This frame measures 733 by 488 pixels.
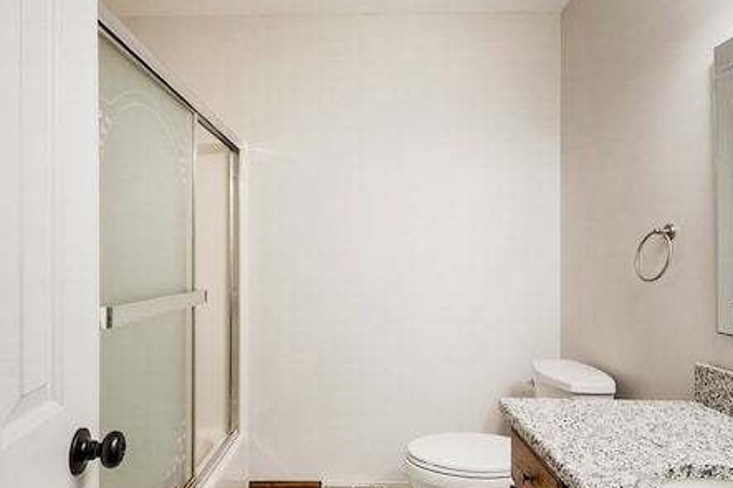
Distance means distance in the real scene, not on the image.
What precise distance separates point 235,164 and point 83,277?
167 cm

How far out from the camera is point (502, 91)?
97.5 inches

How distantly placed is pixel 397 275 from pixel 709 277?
1.26 metres

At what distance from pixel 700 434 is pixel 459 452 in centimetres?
91

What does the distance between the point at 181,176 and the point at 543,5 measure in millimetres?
1875

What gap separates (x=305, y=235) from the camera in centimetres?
241

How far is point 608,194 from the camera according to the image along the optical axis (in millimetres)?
2017

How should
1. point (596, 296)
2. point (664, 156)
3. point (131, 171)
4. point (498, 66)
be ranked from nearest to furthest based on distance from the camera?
point (131, 171)
point (664, 156)
point (596, 296)
point (498, 66)

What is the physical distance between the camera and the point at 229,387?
7.40 feet

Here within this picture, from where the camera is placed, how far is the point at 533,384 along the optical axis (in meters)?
2.35

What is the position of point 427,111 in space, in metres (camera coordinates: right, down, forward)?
(0.29, -0.62, 2.47)

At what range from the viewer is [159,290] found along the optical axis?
1.39 meters

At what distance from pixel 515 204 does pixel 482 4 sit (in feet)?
3.05

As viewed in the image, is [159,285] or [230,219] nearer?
[159,285]

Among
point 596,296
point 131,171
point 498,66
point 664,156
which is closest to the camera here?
point 131,171

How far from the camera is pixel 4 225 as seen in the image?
559 mm

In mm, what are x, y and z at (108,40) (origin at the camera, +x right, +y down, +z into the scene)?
(-571, -446, 1119)

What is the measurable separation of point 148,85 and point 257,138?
1.10m

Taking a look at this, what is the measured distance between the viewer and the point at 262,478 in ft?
7.71

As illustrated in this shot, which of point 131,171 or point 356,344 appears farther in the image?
point 356,344

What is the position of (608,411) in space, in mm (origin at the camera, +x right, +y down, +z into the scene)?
(594, 415, 1239)

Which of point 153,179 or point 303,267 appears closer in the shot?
point 153,179

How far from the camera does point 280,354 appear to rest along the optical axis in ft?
7.83
